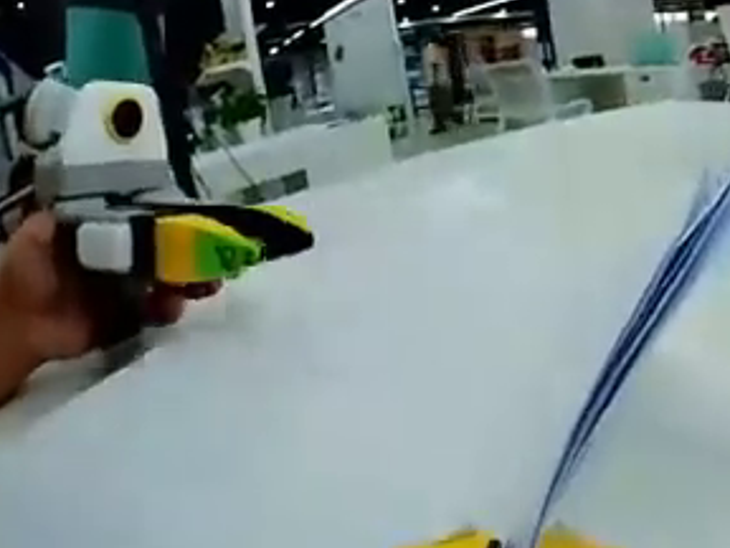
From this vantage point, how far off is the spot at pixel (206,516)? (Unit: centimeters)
16.0 centimeters
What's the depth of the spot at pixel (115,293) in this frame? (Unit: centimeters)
29.7 centimeters
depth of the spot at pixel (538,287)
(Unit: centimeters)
25.5 centimeters
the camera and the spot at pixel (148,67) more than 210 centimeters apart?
no
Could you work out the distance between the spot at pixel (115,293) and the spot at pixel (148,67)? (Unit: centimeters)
78.0 centimeters
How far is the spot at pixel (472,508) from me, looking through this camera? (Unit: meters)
0.135 meters
